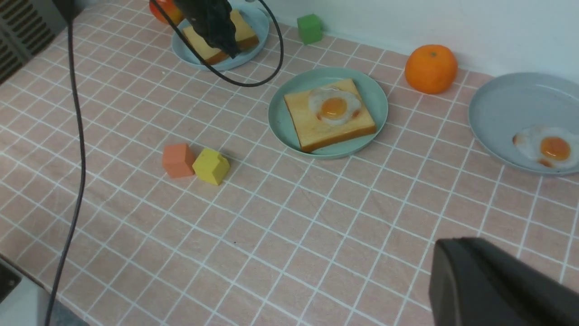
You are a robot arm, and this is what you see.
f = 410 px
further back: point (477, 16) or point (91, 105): Point (91, 105).
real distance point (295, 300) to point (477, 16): 0.477 m.
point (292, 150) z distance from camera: 0.602 m.
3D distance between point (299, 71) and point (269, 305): 0.411 m.
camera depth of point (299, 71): 0.723 m.
